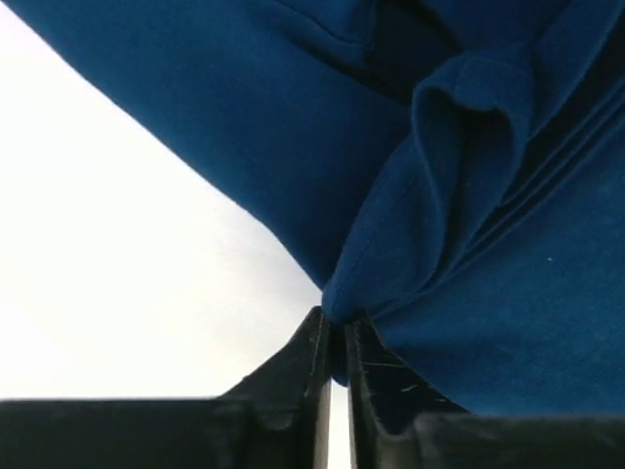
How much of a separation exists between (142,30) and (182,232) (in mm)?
78

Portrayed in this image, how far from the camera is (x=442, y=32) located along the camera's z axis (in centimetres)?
13.1

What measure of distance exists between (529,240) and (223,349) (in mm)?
136

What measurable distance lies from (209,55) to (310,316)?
7.9 centimetres

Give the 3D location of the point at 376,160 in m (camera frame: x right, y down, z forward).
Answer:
(0.019, -0.022, 0.142)

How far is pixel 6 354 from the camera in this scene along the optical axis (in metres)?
0.279

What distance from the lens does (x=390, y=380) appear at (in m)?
0.086

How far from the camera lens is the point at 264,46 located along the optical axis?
0.135 m

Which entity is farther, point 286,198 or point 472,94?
point 286,198

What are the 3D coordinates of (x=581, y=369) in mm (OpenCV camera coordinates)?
(89, 44, 153)

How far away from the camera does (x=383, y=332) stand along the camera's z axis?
0.155 meters

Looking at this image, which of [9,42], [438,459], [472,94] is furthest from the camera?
[9,42]

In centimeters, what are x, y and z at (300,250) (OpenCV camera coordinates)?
(-0.4, 0.5, 14.9)

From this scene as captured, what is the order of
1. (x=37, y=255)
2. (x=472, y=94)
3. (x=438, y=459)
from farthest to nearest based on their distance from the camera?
(x=37, y=255) > (x=472, y=94) > (x=438, y=459)

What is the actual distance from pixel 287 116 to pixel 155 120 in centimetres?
4.1

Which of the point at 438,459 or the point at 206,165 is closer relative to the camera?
the point at 438,459

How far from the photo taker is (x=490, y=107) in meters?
0.113

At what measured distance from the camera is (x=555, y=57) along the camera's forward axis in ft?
0.379

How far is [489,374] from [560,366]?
0.023 m

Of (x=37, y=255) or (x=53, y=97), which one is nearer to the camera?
(x=53, y=97)

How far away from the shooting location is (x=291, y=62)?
13.5 cm

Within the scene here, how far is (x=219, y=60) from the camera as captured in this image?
139 millimetres

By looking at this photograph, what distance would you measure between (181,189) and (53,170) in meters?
0.063
